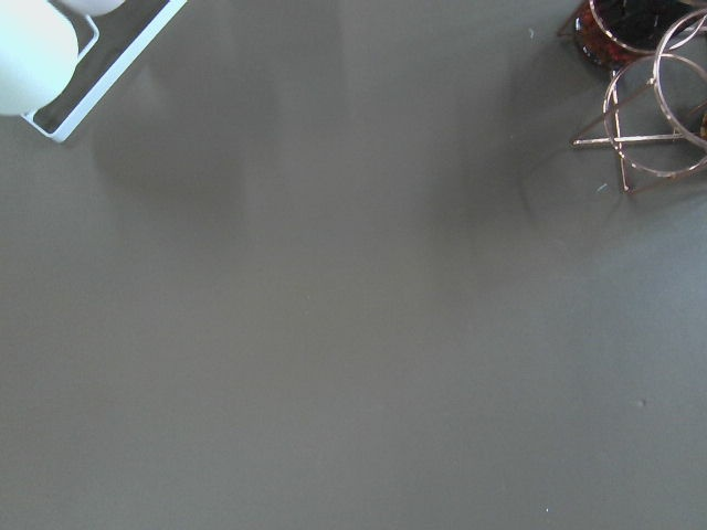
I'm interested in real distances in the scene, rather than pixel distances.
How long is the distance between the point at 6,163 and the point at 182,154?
0.445 feet

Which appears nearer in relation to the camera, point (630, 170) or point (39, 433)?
point (39, 433)

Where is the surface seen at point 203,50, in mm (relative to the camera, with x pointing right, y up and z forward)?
(-119, 173, 408)

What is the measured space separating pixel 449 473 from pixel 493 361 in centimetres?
9.0

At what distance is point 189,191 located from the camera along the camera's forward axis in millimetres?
397

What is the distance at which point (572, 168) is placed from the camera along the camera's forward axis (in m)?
0.41

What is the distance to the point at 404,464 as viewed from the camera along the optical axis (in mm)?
383

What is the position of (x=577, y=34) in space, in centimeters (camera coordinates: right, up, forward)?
(17.5, 18.3, 40.1)

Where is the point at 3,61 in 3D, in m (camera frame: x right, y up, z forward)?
(-0.193, 0.114, 0.281)

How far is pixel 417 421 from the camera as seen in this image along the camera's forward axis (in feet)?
1.27

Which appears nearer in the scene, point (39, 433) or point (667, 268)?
point (39, 433)

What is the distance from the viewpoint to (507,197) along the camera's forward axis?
0.41 metres

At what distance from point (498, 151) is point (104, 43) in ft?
1.06

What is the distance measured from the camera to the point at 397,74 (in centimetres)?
41.1

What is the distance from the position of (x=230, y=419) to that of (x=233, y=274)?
0.11 m

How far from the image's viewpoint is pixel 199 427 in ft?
1.25

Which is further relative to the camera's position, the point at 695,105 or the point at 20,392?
the point at 695,105

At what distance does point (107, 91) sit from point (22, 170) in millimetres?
89

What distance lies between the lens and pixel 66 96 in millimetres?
398

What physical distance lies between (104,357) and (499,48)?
392 millimetres

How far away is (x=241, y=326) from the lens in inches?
15.31
